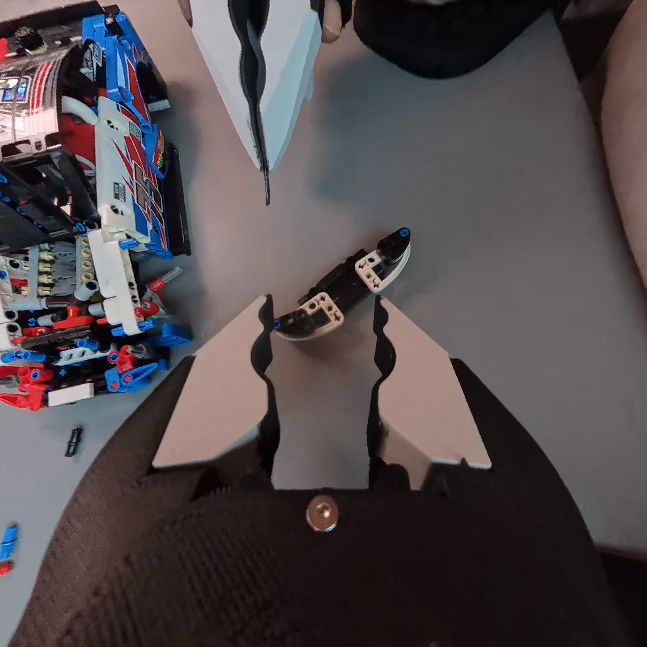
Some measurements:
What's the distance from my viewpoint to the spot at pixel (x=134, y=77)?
~18.9 centimeters.
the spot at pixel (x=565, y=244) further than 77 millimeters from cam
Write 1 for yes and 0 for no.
1
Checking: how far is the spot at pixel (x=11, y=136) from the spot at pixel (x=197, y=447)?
~20.2 centimeters.
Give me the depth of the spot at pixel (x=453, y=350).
~17.1 centimeters.
